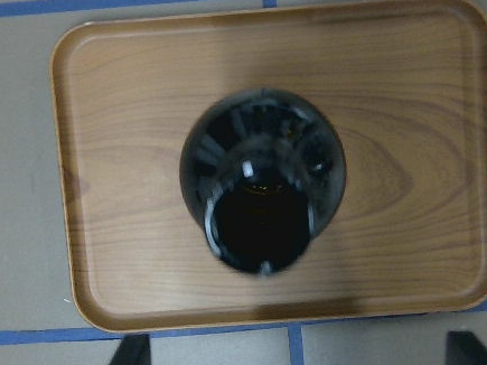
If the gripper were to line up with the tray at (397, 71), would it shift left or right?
Right.

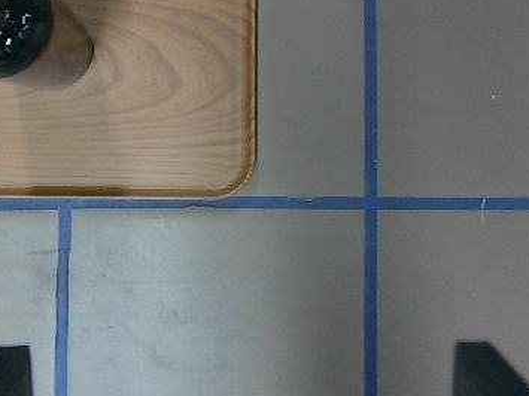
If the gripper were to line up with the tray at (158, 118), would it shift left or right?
Left.

